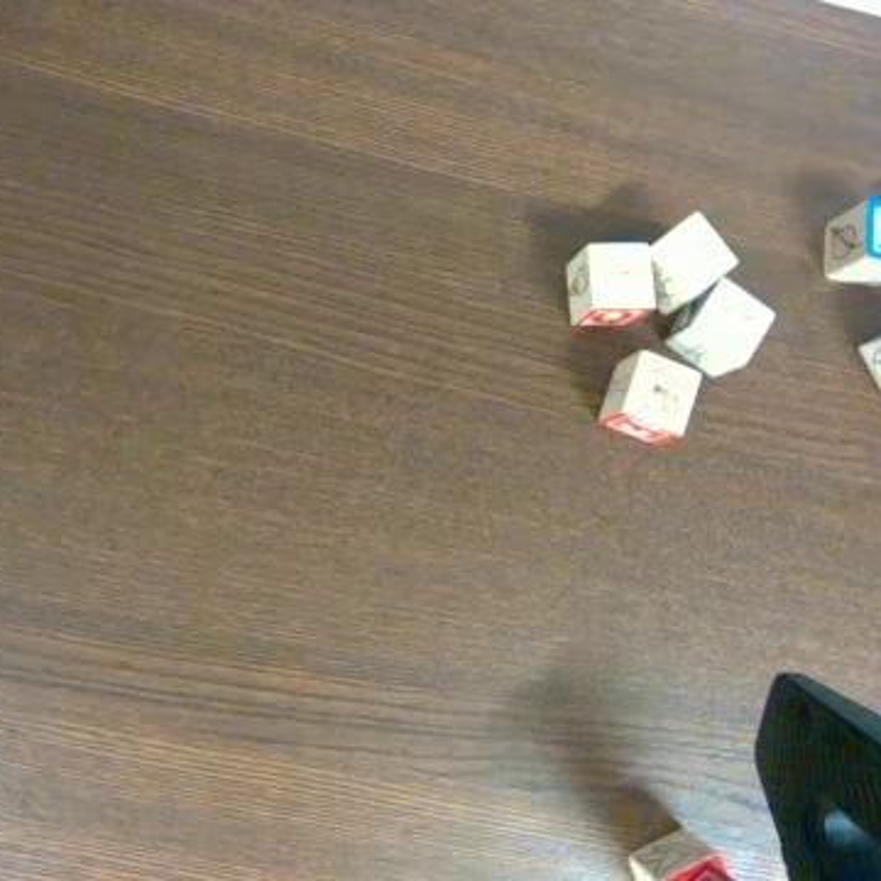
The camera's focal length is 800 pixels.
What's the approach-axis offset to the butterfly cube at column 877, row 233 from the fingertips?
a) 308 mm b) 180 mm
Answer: a) 308 mm
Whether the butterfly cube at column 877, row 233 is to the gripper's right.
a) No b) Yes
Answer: b) Yes
